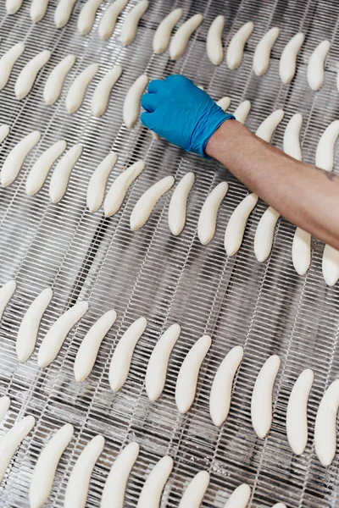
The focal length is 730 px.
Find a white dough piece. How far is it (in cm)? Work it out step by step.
Position in the image: (299, 411)
Edge pixels: (295, 453), (305, 369)
Size in the image = sqrt((305 - 295)^2 + (453 - 369)^2) = 85 px
Physical size: about 10.9 cm
Distance = focal length * physical size / size in the image = 730 * 10.9 / 85 = 93.6 cm
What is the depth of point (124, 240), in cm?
104.7
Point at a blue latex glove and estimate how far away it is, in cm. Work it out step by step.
Position in the image: (181, 113)
Edge pixels: (148, 91), (213, 133)
Size in the image = sqrt((213 - 148)^2 + (133 - 91)^2) = 77 px
Physical size: about 11.4 cm
Distance = focal length * physical size / size in the image = 730 * 11.4 / 77 = 108.1 cm
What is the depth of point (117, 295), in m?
1.015
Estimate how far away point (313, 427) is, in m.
0.949
